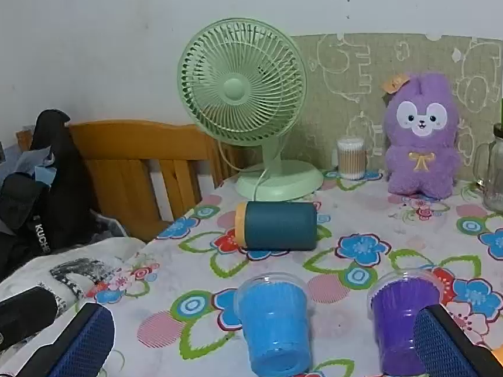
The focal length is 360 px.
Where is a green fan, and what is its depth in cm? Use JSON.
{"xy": [241, 71], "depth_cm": 53.3}
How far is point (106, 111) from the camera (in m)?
0.961
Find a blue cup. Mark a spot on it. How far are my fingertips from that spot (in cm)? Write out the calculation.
Where the fingertips would meet: pixel (266, 303), depth ≈ 12.9 cm
Blue cup: pixel (270, 301), depth ≈ 32.1 cm
Ahead = object depth − fingertip depth = 32.1 − 12.9 = 19.2 cm
Right of the fingertips ≈ 0.6 cm
Down from the fingertips ≈ 5.2 cm
Total distance = √(ahead² + right² + down²) = √(19.2² + 0.6² + 5.2²) = 19.9 cm
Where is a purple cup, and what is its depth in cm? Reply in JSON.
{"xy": [397, 298], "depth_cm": 29.9}
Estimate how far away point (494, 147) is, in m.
0.492
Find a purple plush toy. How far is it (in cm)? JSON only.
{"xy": [420, 121], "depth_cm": 57.1}
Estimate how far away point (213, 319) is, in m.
0.392
